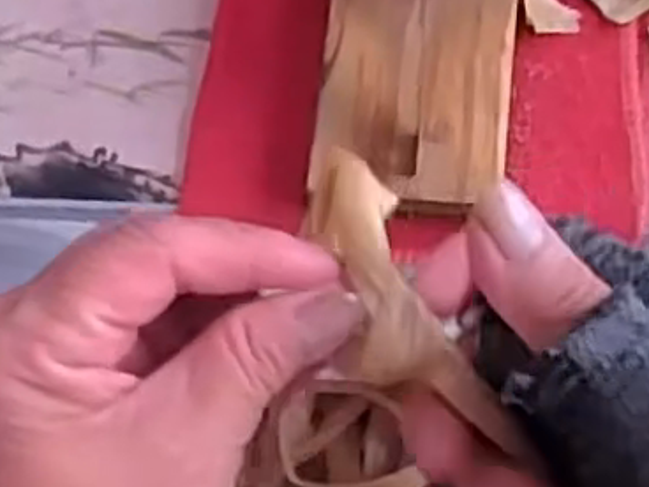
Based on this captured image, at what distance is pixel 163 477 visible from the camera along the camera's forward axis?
22.3cm

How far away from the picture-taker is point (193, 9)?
0.383m

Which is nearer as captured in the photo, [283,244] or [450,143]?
[283,244]

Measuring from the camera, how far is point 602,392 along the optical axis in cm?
21.9

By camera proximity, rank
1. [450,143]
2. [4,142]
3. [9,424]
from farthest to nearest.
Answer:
[4,142]
[450,143]
[9,424]

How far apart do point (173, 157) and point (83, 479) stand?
16.6 centimetres

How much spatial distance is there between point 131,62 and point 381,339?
6.93 inches

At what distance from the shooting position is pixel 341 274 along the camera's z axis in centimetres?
24.9

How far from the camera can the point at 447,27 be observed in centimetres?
34.9

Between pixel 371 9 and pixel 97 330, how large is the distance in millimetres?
172

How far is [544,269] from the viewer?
0.749 feet

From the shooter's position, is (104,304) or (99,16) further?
(99,16)

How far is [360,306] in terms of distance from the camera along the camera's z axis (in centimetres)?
24.7

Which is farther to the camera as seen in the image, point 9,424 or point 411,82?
point 411,82

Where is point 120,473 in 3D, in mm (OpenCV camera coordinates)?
(-40, 46, 220)

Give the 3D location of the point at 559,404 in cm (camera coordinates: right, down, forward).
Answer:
(4.9, 3.4, 22.6)

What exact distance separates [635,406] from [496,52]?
158 millimetres

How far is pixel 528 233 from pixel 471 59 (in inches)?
5.04

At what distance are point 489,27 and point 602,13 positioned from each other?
4.1 cm

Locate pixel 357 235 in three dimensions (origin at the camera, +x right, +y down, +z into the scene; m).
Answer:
(0.007, -0.002, 0.248)

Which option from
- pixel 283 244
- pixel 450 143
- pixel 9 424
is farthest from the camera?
pixel 450 143

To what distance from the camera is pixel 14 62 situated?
38.4 centimetres

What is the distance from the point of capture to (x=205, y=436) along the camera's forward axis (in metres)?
0.229
